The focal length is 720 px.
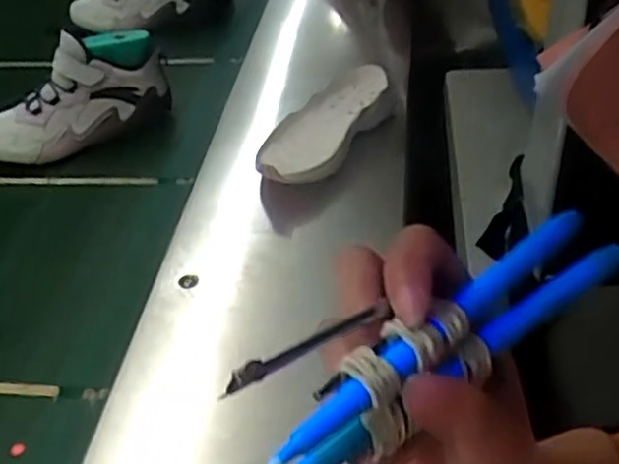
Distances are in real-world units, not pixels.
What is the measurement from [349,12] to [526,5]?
407mm

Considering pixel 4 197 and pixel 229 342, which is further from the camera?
pixel 4 197

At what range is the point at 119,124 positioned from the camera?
0.910 metres

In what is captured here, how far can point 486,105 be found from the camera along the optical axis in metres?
0.925

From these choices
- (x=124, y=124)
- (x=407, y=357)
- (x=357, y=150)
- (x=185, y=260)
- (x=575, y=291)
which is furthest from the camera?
(x=124, y=124)

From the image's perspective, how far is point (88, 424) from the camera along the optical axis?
58.5 centimetres

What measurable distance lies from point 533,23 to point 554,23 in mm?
199

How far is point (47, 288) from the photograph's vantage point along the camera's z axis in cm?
84.3

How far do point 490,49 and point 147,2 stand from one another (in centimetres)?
56.4

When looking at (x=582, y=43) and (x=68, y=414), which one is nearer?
(x=582, y=43)

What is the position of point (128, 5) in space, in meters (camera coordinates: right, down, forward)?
(-0.272, -0.340, 1.073)

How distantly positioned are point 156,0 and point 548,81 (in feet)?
2.328

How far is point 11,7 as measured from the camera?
1086mm

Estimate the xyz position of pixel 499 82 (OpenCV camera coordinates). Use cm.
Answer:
(25.0, -19.7, 95.0)

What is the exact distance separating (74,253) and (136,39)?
262 mm

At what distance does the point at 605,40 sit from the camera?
504 millimetres

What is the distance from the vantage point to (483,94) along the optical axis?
929mm

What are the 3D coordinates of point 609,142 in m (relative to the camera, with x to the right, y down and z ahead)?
(0.217, -0.065, 0.526)

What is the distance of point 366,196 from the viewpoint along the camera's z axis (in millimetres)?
806

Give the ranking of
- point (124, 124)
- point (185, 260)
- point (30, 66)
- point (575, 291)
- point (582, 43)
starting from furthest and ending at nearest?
point (30, 66) → point (124, 124) → point (185, 260) → point (582, 43) → point (575, 291)

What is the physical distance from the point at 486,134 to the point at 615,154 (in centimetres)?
38.7

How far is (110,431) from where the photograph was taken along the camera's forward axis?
0.559 meters

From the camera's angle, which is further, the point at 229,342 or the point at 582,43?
the point at 229,342
